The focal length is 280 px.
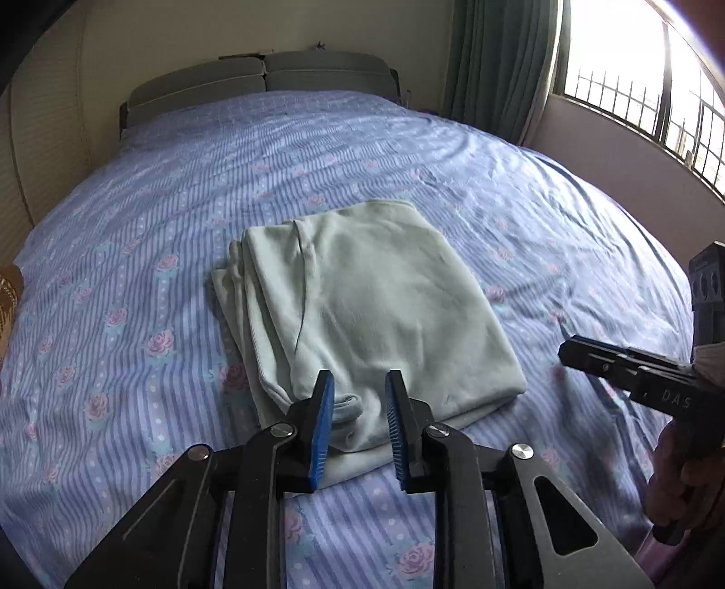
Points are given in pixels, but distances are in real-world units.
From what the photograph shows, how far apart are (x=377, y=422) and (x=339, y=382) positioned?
0.028 metres

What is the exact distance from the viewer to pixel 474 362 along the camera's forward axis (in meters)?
0.152

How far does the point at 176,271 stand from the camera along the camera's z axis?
0.194 metres

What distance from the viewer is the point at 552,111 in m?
1.105

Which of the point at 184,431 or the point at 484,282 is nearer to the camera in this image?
the point at 184,431

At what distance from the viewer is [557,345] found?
18.4 cm

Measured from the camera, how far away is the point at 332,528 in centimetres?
9.8

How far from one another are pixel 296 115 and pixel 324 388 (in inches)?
35.66

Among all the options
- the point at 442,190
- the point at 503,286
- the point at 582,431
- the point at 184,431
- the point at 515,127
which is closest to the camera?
the point at 184,431

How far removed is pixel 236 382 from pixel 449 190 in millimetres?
328

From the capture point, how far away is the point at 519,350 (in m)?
0.179

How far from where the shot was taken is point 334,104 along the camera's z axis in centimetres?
104.5

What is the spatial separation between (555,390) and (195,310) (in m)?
0.265

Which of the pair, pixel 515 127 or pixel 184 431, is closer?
pixel 184 431

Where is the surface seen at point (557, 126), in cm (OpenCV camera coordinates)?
(125.5, -114.8, 112.5)

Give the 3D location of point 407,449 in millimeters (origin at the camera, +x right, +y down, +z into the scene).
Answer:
(13, 39, 69)

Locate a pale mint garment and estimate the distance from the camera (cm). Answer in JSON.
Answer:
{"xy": [362, 308], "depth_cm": 16.3}

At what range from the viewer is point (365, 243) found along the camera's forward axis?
0.658 ft

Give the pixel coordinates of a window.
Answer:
(643, 91)
